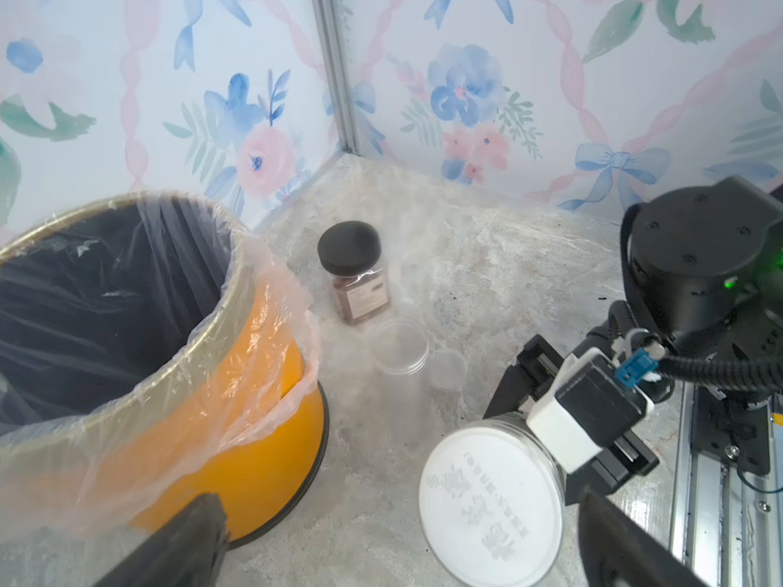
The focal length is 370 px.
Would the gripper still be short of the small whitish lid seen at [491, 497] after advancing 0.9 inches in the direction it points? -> Yes.
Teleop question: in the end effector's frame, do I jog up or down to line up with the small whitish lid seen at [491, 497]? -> Move the gripper down.
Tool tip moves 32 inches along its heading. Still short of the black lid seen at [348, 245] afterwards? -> No.
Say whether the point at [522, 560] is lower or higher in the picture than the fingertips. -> The point at [522, 560] is lower in the picture.
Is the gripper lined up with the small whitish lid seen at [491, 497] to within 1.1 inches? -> No.
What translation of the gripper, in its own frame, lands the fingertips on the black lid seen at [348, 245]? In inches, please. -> Go 2.8 inches left, 2.9 inches down and 16.0 inches forward.
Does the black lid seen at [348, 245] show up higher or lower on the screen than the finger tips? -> In the picture, the black lid seen at [348, 245] appears higher than the finger tips.
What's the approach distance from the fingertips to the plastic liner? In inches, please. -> Estimated 9.3 inches.
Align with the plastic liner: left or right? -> My answer: left.
